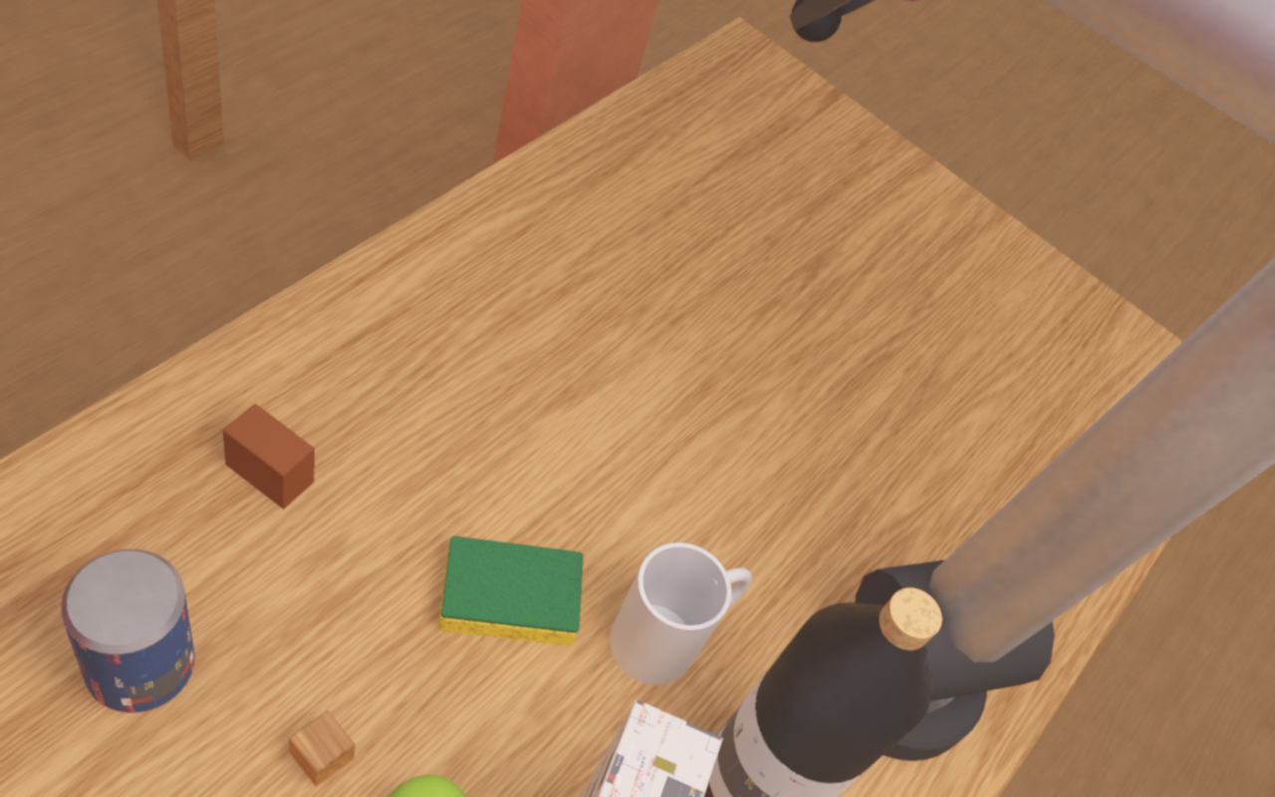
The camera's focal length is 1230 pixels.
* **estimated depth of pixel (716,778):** 86.3 cm
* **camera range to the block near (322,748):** 83.9 cm
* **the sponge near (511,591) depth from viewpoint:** 93.9 cm
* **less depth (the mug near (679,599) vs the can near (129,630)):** the can
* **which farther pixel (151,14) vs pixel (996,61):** pixel (996,61)
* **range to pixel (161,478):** 96.1 cm
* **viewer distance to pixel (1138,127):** 301.2 cm
